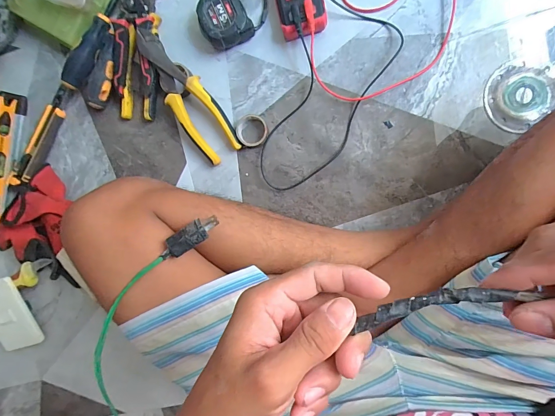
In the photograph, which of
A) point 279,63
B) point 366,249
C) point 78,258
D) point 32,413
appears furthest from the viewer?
point 32,413

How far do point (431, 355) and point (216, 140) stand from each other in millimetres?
381

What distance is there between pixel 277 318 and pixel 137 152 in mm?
401

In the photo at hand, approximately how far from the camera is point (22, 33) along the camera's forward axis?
19.23 inches

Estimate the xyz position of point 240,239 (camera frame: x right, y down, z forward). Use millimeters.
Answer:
(-42, 36, 364)

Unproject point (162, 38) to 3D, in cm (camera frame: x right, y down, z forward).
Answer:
(-16.5, -24.4, 45.5)

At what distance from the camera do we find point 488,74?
1.339ft

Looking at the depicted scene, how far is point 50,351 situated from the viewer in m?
0.527

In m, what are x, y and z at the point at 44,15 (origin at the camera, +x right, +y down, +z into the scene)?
(-0.324, -0.268, 0.440)

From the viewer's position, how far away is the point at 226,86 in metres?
0.459

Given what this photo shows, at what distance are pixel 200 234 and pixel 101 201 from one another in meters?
0.120

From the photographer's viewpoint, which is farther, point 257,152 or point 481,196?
point 257,152

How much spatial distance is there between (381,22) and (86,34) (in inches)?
16.04

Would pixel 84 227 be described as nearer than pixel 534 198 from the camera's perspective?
No

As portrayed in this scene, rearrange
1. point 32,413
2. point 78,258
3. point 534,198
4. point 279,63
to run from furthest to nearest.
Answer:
point 32,413 → point 279,63 → point 78,258 → point 534,198

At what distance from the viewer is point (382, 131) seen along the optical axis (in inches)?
17.05

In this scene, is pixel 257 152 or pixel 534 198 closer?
pixel 534 198

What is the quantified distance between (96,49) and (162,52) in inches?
4.12

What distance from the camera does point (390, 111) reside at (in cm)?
42.9

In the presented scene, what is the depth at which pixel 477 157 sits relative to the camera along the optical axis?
41.9 cm

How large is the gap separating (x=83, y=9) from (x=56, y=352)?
1.727 feet

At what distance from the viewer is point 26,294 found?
0.515 meters

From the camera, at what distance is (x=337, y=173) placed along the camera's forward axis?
445 millimetres
